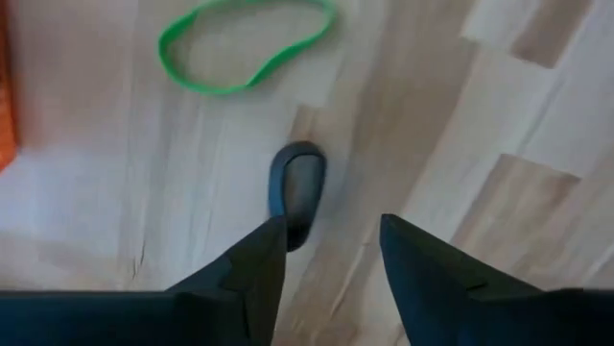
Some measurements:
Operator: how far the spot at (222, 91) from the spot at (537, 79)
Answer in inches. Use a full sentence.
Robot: The spot at (222, 91) and the spot at (537, 79) are 5.5 in apart.
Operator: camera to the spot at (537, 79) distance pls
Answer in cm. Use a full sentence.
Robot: Along the camera's viewing axis, the spot at (537, 79) is 13.4 cm out.
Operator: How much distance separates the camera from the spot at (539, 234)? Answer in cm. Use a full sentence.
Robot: The z-distance from the camera to the spot at (539, 234) is 16.5 cm.
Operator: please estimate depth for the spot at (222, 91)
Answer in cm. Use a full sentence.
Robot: From where the picture was taken, the spot at (222, 91) is about 14.2 cm away.
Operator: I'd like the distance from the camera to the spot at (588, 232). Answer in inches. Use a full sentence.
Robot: The spot at (588, 232) lies at roughly 6.4 in from the camera.
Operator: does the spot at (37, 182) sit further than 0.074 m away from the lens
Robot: Yes.
